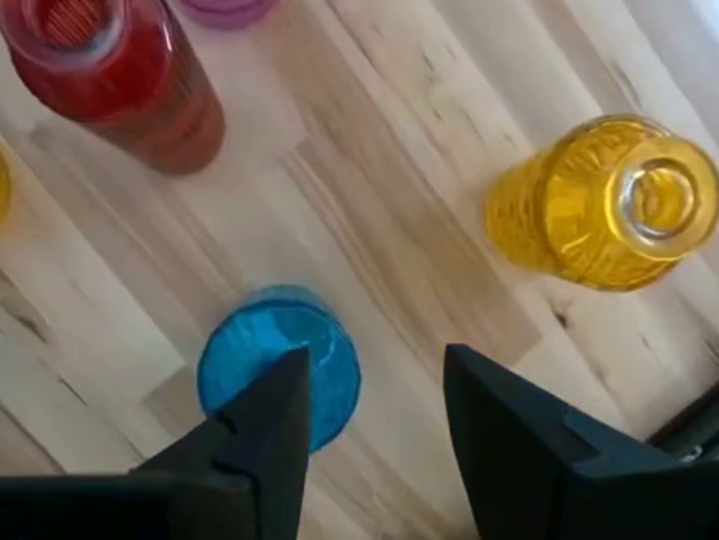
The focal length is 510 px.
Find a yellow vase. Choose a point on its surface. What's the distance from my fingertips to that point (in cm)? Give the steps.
Where the fingertips would meet: pixel (381, 366), depth ≈ 10.9 cm
Yellow vase: pixel (604, 209), depth ≈ 18.8 cm
Forward = object depth − fingertip depth = 18.8 − 10.9 = 7.9 cm
Right of the fingertips ≈ 9.1 cm
Down from the fingertips ≈ -4.5 cm
Straight-line distance = √(forward² + right² + down²) = √(7.9² + 9.1² + (-4.5)²) = 12.9 cm
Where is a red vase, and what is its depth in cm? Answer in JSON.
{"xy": [100, 52], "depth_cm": 13.6}
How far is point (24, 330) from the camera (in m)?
0.266
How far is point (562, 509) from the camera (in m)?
0.061
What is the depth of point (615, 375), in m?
0.292
